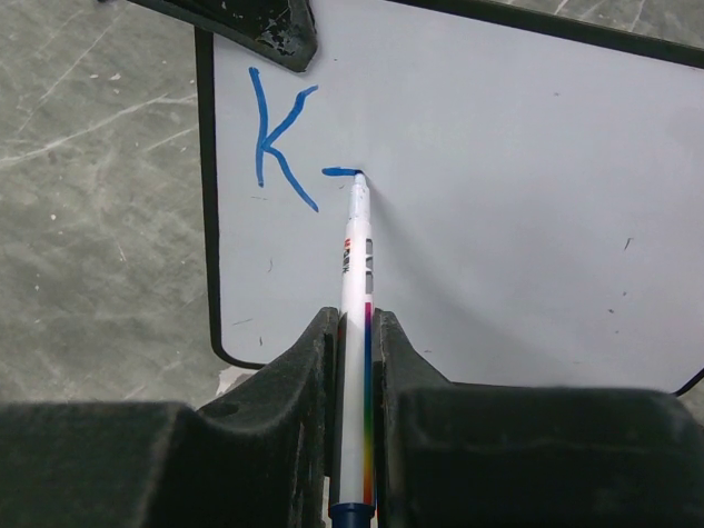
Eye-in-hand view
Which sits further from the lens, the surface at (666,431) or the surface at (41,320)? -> The surface at (41,320).
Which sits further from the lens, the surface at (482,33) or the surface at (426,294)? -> The surface at (426,294).
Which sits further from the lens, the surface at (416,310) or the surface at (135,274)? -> The surface at (135,274).
